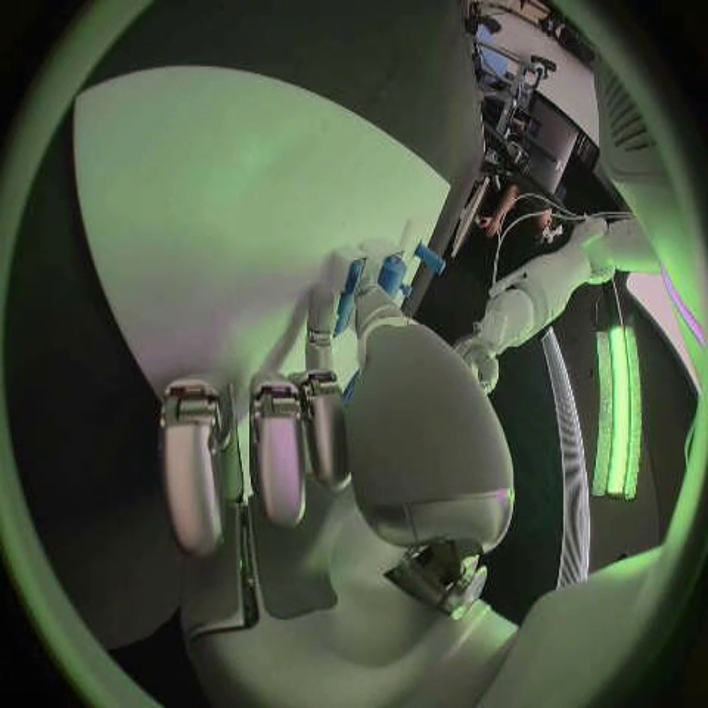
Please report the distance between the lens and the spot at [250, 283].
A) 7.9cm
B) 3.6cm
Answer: A)
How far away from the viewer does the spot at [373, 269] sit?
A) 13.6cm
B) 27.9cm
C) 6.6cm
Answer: A)
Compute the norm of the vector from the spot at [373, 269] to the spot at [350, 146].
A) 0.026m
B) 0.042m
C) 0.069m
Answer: C)
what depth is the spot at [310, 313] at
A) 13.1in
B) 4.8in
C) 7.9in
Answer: B)
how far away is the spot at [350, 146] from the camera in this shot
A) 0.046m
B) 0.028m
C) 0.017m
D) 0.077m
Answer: D)
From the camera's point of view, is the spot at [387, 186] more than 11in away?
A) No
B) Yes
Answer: A)
